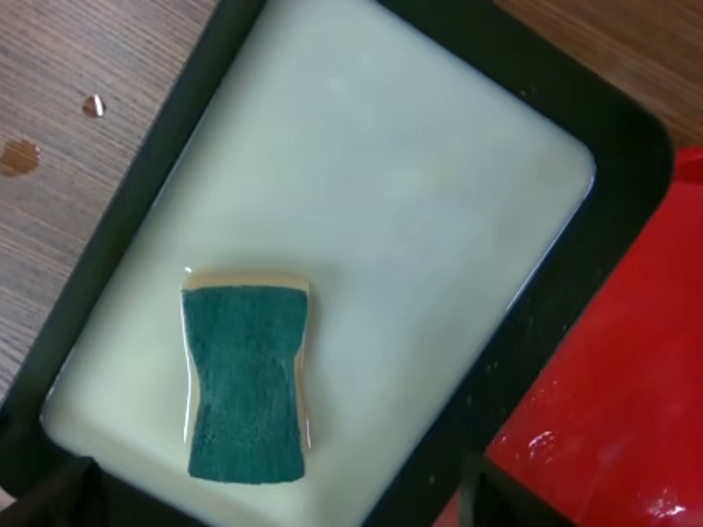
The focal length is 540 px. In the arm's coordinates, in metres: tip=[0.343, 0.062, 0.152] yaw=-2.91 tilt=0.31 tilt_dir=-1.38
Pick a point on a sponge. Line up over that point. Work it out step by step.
Sponge: at (243, 306)
Spot straight below the gripper: (277, 329)
Offset right in the image ≈ -0.014 m
Offset up in the image ≈ 0.010 m
Image right, in the arm's axes = (cos(yaw), sin(yaw)) = (cos(-2.91), sin(-2.91)) = (-0.973, -0.230)
Image up, in the arm's axes = (-sin(yaw), cos(yaw)) = (0.230, -0.973)
Move = offset right * image right + offset up * image up = -0.014 * (-0.973, -0.230) + 0.010 * (0.230, -0.973) = (0.016, -0.007) m
New position = tip + move = (0.343, 0.062) + (0.016, -0.007) = (0.359, 0.055) m
Length of the move = sqrt(0.016^2 + (-0.007)^2) = 0.017 m
Already lined up (within 0.02 m)? 0.017 < 0.02, so yes
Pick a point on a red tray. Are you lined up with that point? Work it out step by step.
Red tray: at (605, 440)
Spot straight below the gripper: (277, 329)
Offset right in the image ≈ 0.168 m
Offset up in the image ≈ -0.063 m
Image right, in the arm's axes = (cos(yaw), sin(yaw)) = (cos(-2.91), sin(-2.91)) = (-0.973, -0.230)
Image up, in the arm's axes = (-sin(yaw), cos(yaw)) = (0.230, -0.973)
Move = offset right * image right + offset up * image up = 0.168 * (-0.973, -0.230) + (-0.063) * (0.230, -0.973) = (-0.178, 0.023) m
New position = tip + move = (0.343, 0.062) + (-0.178, 0.023) = (0.165, 0.085) m
Length of the move = sqrt((-0.178)^2 + 0.023^2) = 0.179 m
Lined up (within 0.02 m)? 0.179 >= 0.02, so no
